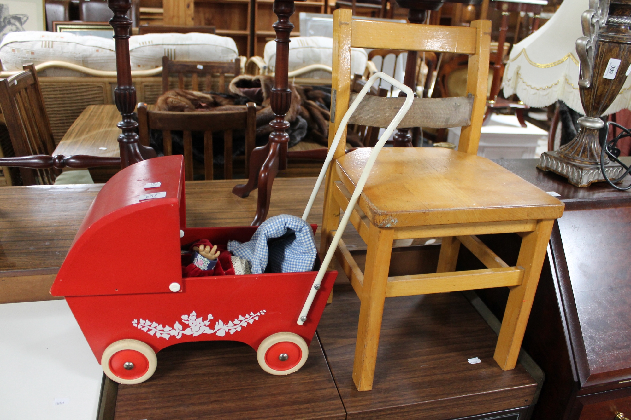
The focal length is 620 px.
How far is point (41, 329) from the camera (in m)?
1.187
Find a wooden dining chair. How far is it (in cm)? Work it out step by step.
Location: (431, 192)
Opposite edges: (393, 25), (503, 368)
Size in pixels = sqrt((503 - 393)^2 + (368 - 25)^2) = 360 px
True size ≈ 61.5 cm
Depth = focal length * true size / size in pixels = 620 * 61.5 / 360 = 105.9 cm
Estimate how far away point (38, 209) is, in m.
1.477
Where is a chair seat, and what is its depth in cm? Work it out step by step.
Location: (441, 189)
Opposite edges: (337, 174), (563, 204)
Size in pixels = sqrt((563 - 337)^2 + (204 - 174)^2) = 228 px
True size ≈ 37.0 cm
Depth = focal length * true size / size in pixels = 620 * 37.0 / 228 = 100.6 cm
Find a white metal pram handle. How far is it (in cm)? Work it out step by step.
Location: (361, 179)
Opposite edges: (296, 321), (387, 75)
Size in pixels = sqrt((387 - 296)^2 + (321 - 75)^2) = 262 px
True size ≈ 41.5 cm
Depth = focal length * true size / size in pixels = 620 * 41.5 / 262 = 98.2 cm
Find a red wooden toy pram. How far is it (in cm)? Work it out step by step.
Location: (156, 289)
Opposite edges: (53, 294), (338, 241)
Size in pixels = sqrt((338 - 53)^2 + (294 - 241)^2) = 290 px
True size ≈ 47.3 cm
Depth = focal length * true size / size in pixels = 620 * 47.3 / 290 = 101.1 cm
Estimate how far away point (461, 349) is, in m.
1.207
